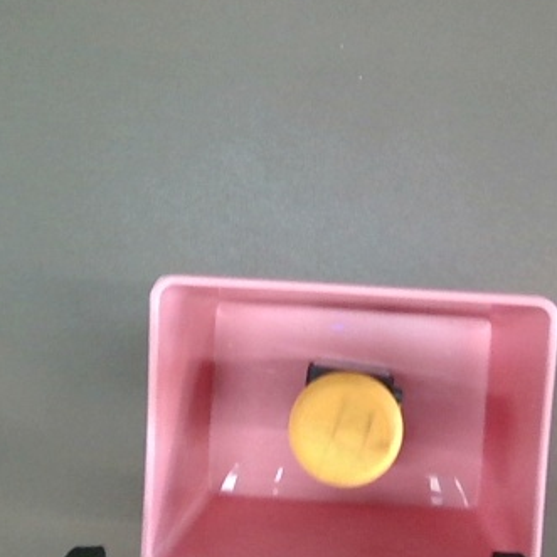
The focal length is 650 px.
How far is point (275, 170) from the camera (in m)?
0.30
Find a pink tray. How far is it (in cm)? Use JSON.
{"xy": [236, 512], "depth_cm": 28.7}
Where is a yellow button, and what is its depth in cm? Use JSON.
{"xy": [345, 428], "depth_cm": 22.3}
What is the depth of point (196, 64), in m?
0.29
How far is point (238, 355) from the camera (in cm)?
30.1
